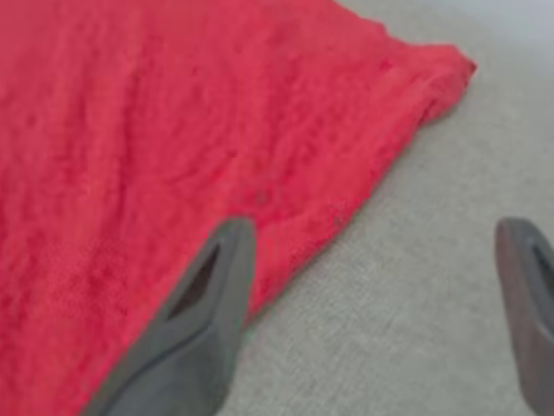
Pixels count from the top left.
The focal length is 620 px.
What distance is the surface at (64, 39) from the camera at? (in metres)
Depth: 0.363 metres.
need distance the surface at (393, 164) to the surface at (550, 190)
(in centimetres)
Close to 9.7 centimetres.
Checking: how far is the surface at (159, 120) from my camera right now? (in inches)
The depth is 13.3 inches.
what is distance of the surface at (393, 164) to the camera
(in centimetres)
33.6 centimetres or so.
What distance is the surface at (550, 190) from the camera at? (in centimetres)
Somewhere near 34.3 centimetres.
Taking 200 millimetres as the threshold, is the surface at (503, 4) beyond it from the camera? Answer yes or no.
Yes
